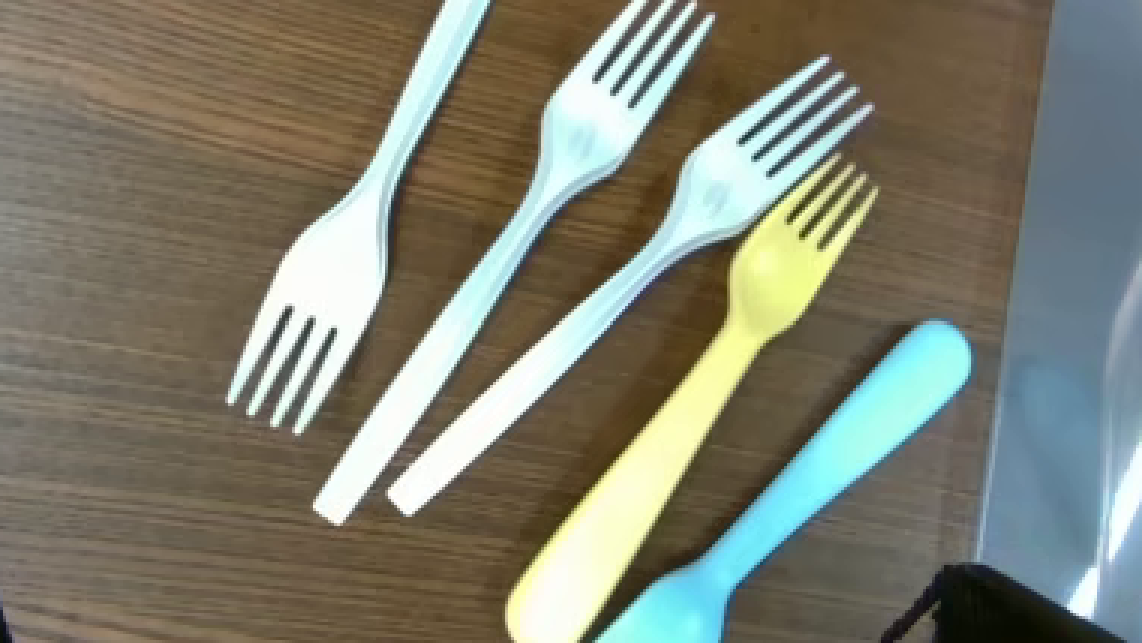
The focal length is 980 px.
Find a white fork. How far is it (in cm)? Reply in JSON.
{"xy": [602, 109], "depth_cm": 27.4}
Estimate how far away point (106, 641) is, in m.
0.237
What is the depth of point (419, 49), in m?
0.271
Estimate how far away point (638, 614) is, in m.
0.250
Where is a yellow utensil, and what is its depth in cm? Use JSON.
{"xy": [803, 235], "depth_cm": 28.2}
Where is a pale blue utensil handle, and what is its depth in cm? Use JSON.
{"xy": [915, 380], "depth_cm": 27.6}
